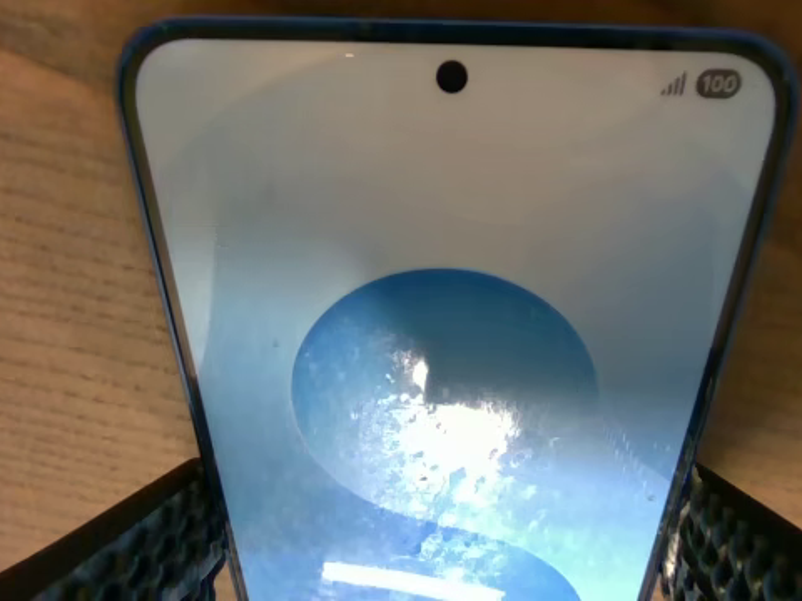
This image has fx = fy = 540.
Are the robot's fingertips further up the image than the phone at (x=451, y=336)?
No
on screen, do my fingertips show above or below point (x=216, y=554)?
Above
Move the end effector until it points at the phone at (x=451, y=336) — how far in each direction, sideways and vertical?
Right by 2 millimeters and up by 34 millimeters
